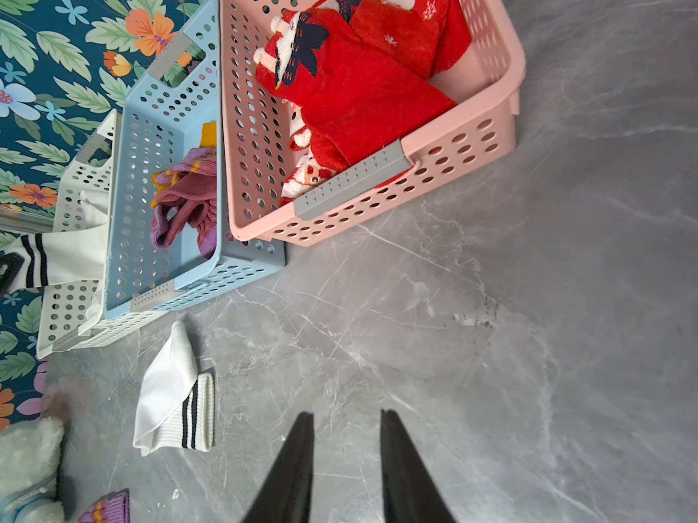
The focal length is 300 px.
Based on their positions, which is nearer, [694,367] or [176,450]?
[694,367]

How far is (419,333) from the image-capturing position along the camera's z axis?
23.0 cm

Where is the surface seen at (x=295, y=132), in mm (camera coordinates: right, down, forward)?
(-52, -118, 293)

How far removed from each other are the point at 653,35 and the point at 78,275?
0.648 meters

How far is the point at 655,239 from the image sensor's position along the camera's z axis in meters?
0.173

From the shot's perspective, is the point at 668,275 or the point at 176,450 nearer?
the point at 668,275

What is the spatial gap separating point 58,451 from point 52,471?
0.027m

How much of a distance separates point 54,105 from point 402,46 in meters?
0.579

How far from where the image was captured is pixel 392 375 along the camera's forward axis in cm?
23.5

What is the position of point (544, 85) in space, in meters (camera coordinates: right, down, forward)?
(0.136, -0.115, 0.214)

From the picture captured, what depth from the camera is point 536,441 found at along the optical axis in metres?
0.184

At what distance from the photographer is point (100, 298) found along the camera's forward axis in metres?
0.456

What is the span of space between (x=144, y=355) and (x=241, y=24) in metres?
0.426

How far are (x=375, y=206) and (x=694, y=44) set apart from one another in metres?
0.202

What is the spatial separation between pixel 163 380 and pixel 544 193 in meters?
0.437

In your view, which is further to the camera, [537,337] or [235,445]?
[235,445]

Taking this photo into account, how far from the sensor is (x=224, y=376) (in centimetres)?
33.4

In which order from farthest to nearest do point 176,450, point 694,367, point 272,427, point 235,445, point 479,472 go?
point 176,450
point 235,445
point 272,427
point 479,472
point 694,367

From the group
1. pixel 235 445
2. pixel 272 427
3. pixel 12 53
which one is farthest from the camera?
pixel 12 53

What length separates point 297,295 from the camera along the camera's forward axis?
29.8cm

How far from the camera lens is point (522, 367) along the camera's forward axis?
194 mm

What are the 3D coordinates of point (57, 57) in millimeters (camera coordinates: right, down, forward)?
(-420, -273, 414)

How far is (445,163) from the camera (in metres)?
0.207
